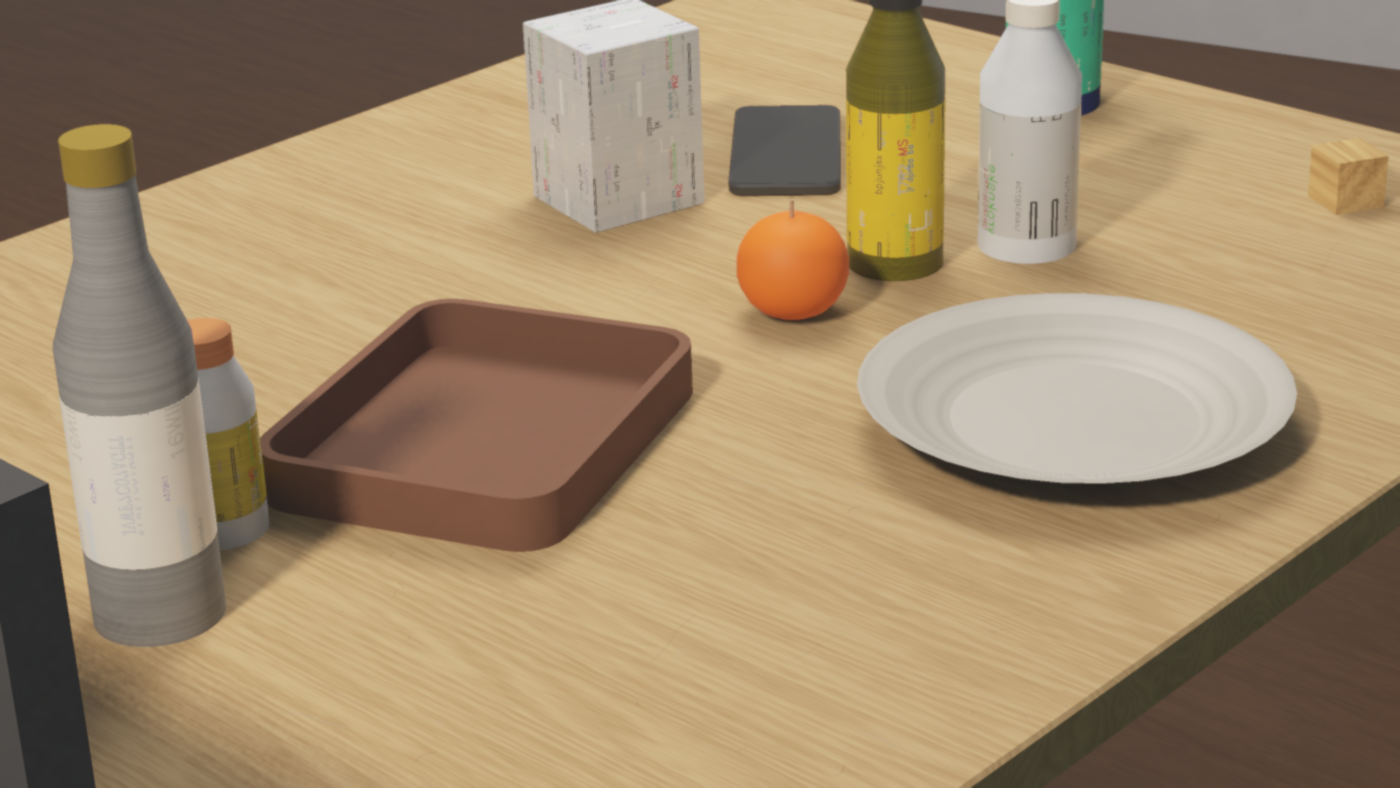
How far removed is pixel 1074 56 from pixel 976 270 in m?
0.27

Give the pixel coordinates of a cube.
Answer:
(1348, 176)

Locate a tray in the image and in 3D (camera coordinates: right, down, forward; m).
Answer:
(479, 424), at (-0.114, 0.016, 1.385)

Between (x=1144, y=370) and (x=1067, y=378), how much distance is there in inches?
1.63

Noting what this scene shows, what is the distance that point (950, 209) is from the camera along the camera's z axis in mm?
1636

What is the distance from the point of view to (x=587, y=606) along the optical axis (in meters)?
1.22

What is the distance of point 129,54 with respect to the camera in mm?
4067

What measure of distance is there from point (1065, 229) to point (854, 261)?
0.12 meters

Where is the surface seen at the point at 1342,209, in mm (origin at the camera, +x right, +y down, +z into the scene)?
(384, -110, 1610)

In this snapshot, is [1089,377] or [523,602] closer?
[523,602]

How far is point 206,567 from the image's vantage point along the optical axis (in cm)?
120.2

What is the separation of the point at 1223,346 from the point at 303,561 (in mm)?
492

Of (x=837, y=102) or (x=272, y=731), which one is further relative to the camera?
(x=837, y=102)

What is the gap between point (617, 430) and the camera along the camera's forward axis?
1322mm

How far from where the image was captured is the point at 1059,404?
1.38 meters

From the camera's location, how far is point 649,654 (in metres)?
1.18

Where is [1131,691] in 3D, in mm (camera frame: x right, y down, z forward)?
(187, 129, 1166)

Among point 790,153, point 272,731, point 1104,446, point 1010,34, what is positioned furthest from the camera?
point 790,153

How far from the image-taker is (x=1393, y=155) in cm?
169.4
